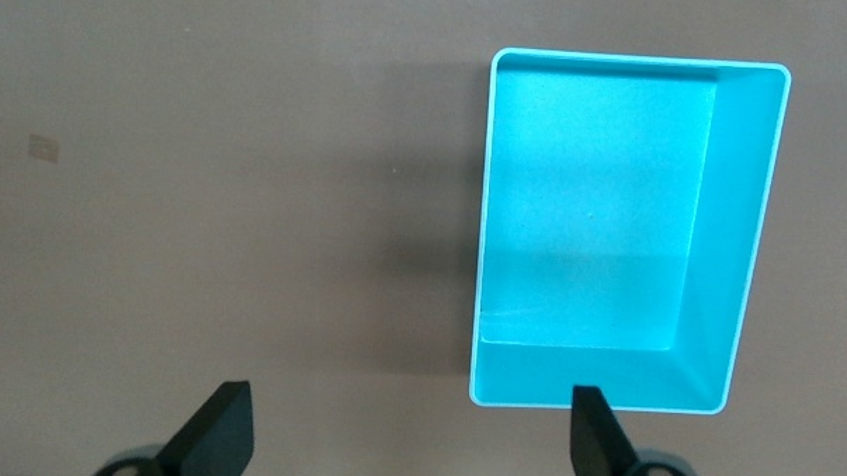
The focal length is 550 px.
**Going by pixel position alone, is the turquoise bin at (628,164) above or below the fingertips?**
above

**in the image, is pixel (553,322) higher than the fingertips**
yes

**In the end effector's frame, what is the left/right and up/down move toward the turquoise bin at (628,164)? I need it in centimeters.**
19.2cm to the right; 5.2cm up

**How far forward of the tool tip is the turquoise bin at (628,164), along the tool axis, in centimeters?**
39.1cm

